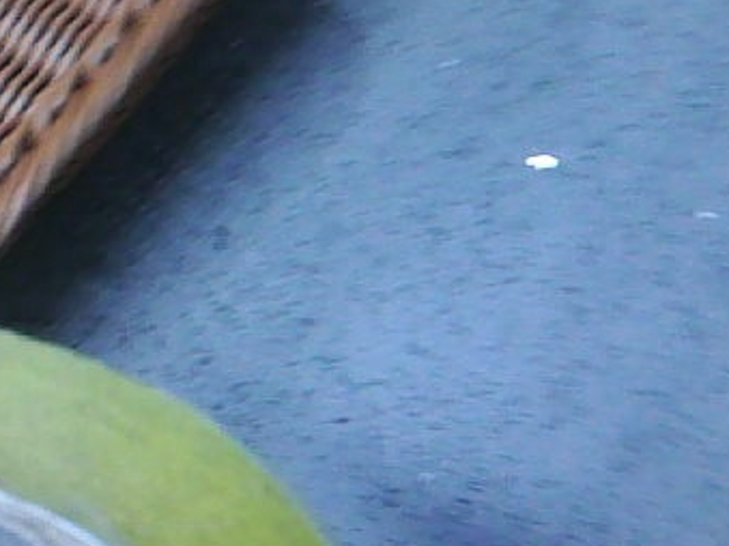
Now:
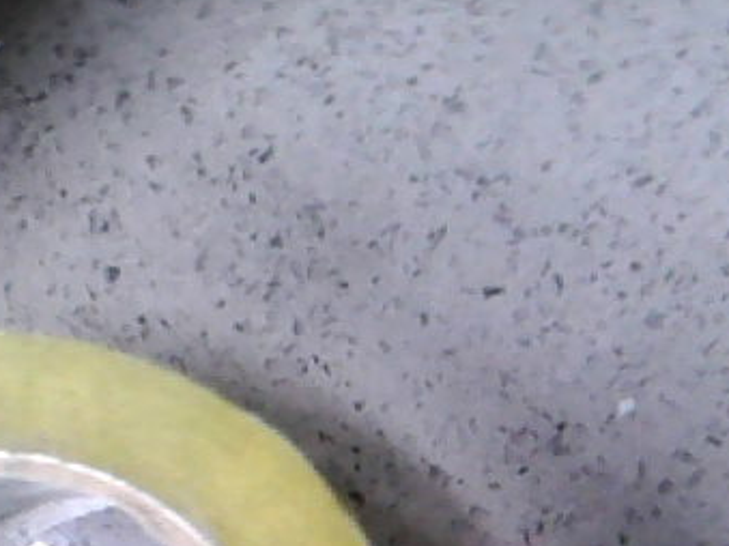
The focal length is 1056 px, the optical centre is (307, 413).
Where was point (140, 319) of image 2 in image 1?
hidden
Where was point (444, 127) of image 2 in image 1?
[303, 335]
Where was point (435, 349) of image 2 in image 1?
[312, 458]
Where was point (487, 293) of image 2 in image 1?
[338, 423]
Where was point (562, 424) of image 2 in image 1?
[389, 491]
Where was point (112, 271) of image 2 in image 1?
hidden
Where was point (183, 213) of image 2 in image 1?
hidden
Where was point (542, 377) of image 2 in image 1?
[375, 466]
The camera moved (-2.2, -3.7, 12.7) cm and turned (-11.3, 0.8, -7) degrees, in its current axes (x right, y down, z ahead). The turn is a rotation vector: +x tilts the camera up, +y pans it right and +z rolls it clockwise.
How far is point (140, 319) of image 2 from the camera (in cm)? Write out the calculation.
In image 1: hidden, so can't triangulate
Estimated depth ≈ 18.1 cm
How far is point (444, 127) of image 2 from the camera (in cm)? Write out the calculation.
In image 1: (303, 335)
Lens distortion: small
With the camera's turn undone = (303, 335) rotated by (11.3, -0.8, 7) degrees = (311, 119)
Parallax in x = 311 - 444 = -133 px
Pixels from centre = 311 - 307 = 4 px
Depth = (focal length · move right - pixels from centre · move ahead) / parallax = (1056 · (-2.2) - 4 · 12.7) / (-133) = (-2323.2 - 50.8) / (-133) = -2374 / (-133) = 17.8 cm
